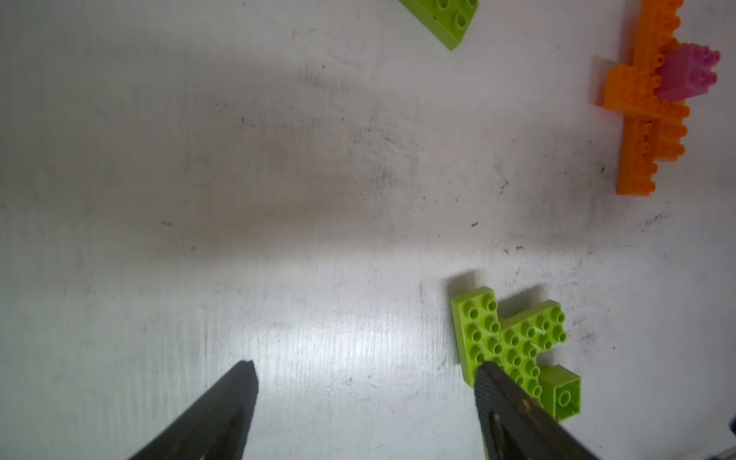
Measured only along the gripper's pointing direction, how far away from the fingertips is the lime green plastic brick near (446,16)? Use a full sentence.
Measured along the approach axis, the fingertips are short of the lime green plastic brick near (446,16) by 144 mm.
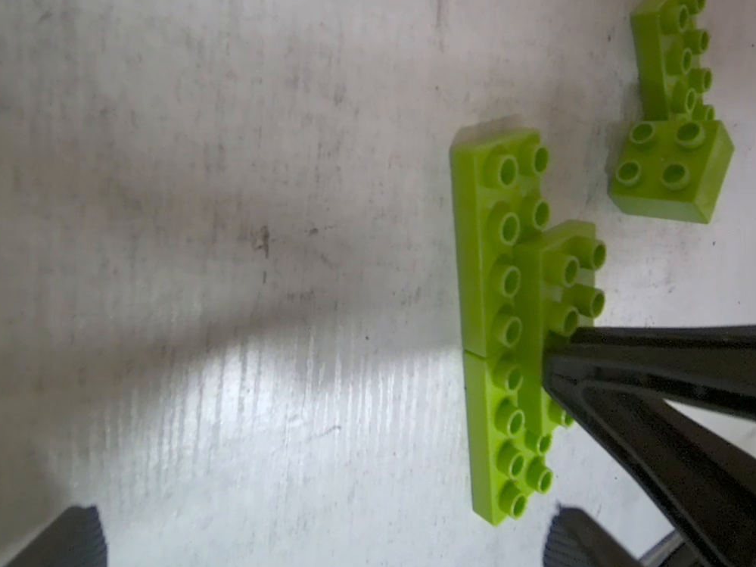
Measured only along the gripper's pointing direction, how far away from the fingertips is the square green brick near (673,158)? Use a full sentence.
Measured along the approach axis, the fingertips are short of the square green brick near (673,158) by 122 mm.
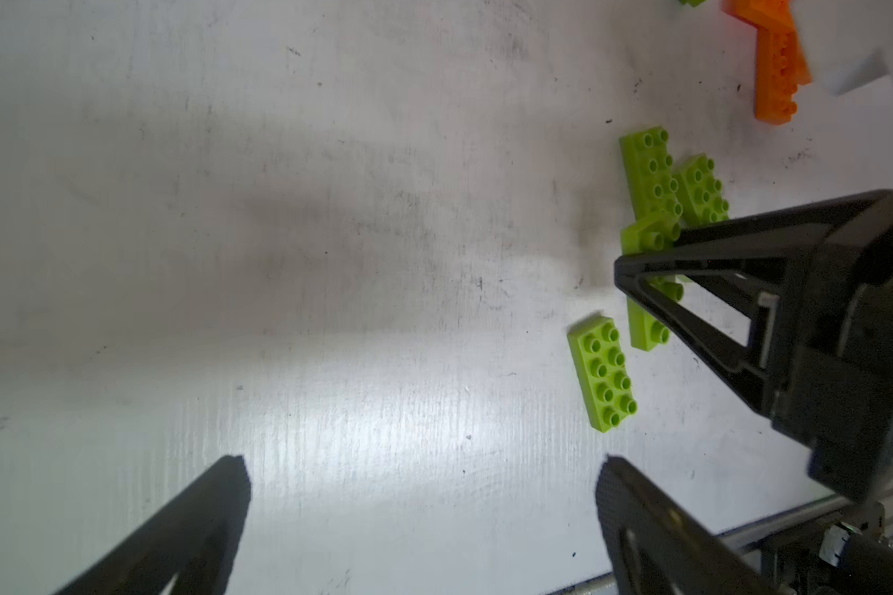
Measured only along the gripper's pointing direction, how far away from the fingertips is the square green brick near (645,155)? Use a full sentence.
Measured along the approach axis, the fingertips are short of the square green brick near (645,155) by 188 mm.
